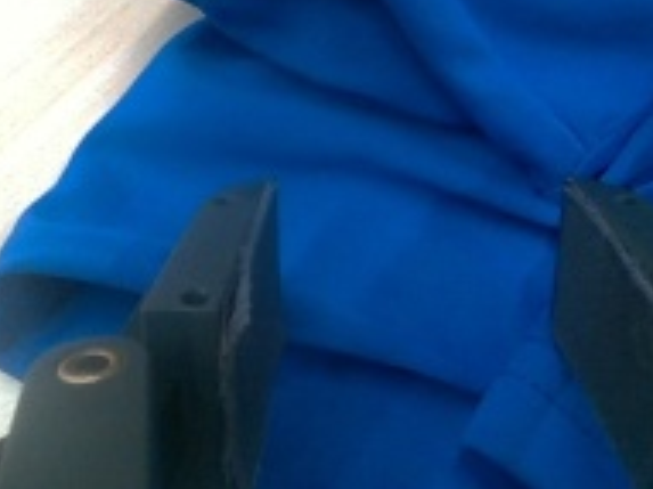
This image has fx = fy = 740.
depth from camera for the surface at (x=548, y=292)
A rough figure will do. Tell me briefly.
Close to 0.10 m.

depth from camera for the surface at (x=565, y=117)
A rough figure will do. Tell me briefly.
Close to 0.10 m.

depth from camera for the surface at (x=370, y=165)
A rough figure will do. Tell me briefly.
Close to 0.11 m.

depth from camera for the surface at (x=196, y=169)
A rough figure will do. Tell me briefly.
Close to 0.11 m.

